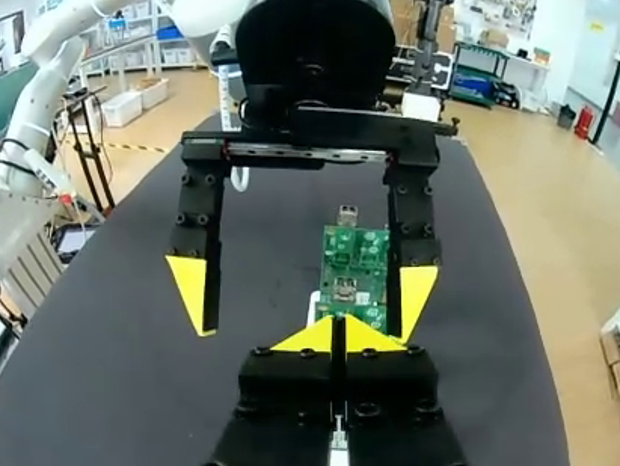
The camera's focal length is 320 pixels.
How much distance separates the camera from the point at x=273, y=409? 7 centimetres
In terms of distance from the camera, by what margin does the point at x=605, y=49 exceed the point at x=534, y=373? 197 centimetres
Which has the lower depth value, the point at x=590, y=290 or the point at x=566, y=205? The point at x=590, y=290
